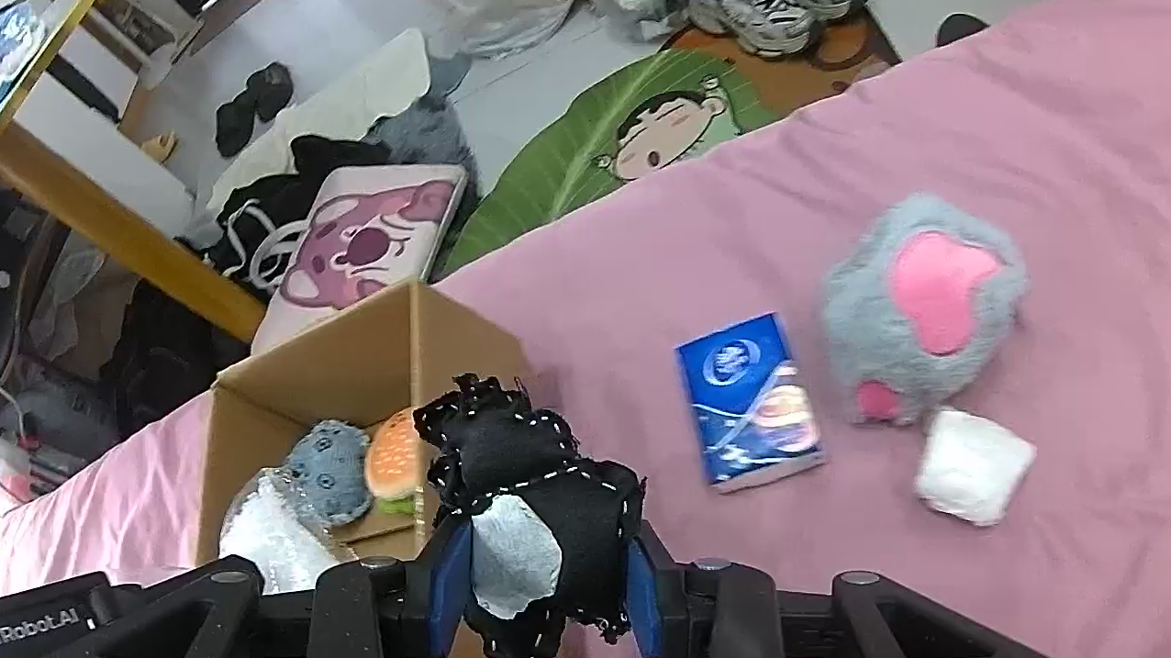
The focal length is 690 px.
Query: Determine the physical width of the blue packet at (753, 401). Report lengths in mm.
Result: It measures about 49 millimeters.
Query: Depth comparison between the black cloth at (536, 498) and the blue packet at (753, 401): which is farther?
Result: The more distant is the blue packet.
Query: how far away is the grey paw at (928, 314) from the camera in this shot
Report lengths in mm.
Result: I'd say 227 millimeters.
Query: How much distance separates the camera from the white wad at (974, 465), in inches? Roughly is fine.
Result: Maybe 9 inches.
